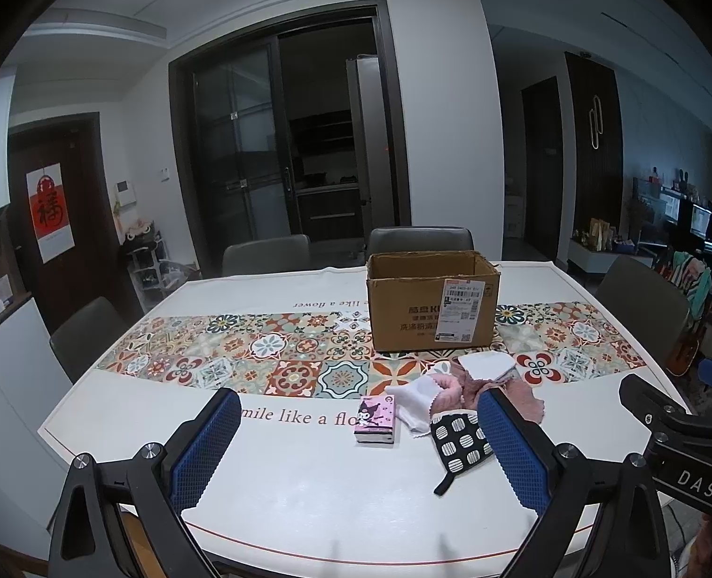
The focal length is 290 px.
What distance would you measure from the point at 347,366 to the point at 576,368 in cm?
44.4

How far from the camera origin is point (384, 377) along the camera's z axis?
0.480m

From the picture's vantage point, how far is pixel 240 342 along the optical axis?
62.7cm

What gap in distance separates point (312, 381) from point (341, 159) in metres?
3.691

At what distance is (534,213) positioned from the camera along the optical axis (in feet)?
10.098

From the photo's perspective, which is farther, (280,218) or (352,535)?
(280,218)

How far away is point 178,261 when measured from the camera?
1972mm

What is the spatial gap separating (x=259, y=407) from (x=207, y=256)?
6.310 feet

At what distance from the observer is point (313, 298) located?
789 millimetres

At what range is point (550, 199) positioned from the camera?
2.621 metres

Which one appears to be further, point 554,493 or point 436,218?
point 436,218

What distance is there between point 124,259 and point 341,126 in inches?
116.56

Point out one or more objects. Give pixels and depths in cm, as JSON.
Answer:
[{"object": "table", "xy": [316, 496], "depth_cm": 28.8}, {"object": "open cardboard box", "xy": [430, 299], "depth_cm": 48.1}, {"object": "pink fluffy towel", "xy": [527, 395], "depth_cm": 35.8}, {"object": "pink tissue pack", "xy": [375, 418], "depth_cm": 36.7}, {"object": "white cloth", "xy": [417, 403], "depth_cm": 36.8}, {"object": "black-and-white patterned cloth", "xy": [458, 443], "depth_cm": 30.7}]

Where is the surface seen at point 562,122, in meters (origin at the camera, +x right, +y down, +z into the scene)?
(2.030, -1.709, 1.970)

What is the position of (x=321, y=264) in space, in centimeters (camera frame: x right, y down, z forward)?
(-37.4, -26.5, 309.8)

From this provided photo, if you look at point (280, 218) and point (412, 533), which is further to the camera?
point (280, 218)

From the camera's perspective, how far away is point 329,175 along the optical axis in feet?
12.324

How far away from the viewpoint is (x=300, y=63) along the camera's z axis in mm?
2597
